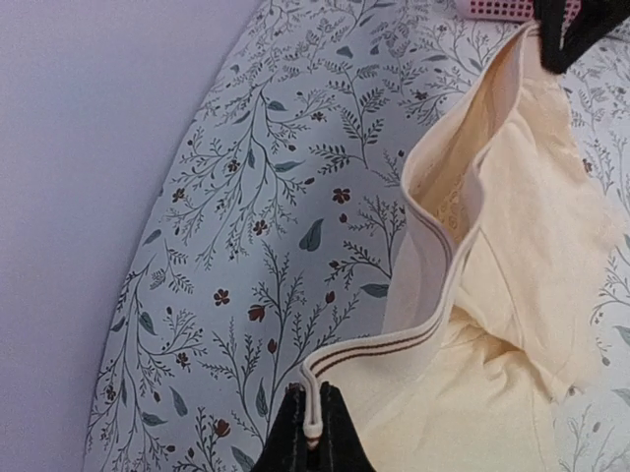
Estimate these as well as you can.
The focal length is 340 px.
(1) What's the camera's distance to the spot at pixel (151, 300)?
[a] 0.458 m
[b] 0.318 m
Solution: [b] 0.318 m
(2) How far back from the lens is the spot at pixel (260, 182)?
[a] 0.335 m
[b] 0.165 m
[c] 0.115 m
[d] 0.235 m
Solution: [a] 0.335 m
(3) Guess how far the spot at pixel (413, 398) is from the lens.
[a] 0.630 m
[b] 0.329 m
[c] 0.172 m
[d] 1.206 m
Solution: [c] 0.172 m
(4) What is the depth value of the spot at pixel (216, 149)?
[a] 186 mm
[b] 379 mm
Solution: [b] 379 mm
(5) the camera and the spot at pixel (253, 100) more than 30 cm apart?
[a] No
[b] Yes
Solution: [b] Yes
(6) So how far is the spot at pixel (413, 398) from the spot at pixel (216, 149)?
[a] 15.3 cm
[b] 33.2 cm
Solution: [b] 33.2 cm
